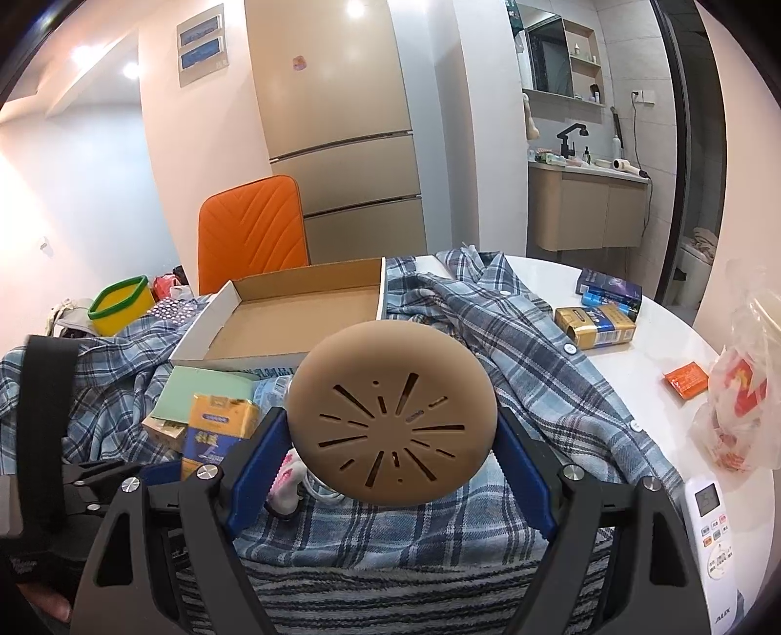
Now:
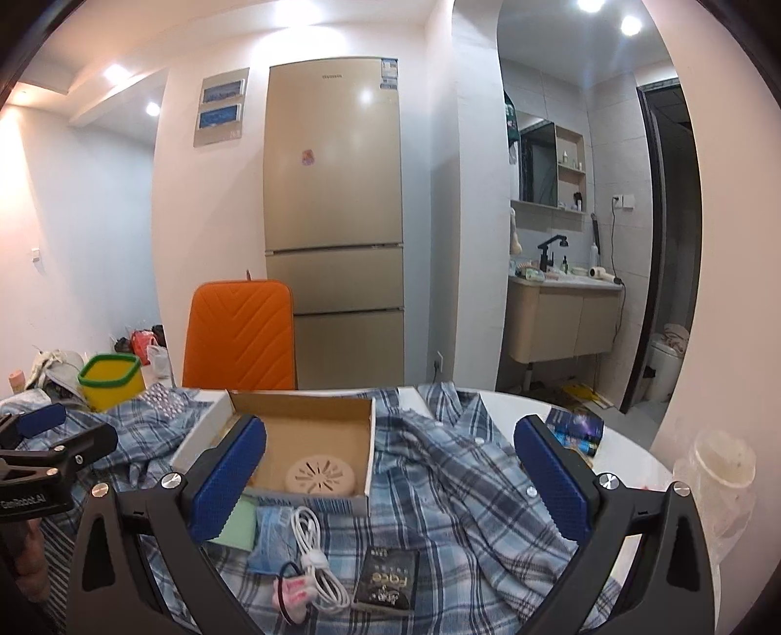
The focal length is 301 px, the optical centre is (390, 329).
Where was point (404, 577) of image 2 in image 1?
hidden
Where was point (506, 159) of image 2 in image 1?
[513, 48]
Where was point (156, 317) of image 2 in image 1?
[175, 260]
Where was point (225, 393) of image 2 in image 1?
[228, 283]
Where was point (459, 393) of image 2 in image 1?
[481, 254]
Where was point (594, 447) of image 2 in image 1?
[634, 311]
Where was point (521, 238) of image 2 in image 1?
[537, 123]
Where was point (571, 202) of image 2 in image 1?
[588, 94]
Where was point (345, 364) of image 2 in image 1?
hidden
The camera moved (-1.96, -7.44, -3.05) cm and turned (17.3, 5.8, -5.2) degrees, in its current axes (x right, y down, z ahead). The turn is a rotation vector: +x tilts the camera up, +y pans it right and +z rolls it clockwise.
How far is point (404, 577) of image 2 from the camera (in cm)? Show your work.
Match in image 1: hidden, so can't triangulate
Depth ≈ 18.2 cm
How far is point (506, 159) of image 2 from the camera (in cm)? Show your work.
Match in image 1: (513, 48)
Lens distortion: too large to triangulate
Depth ≈ 108.1 cm
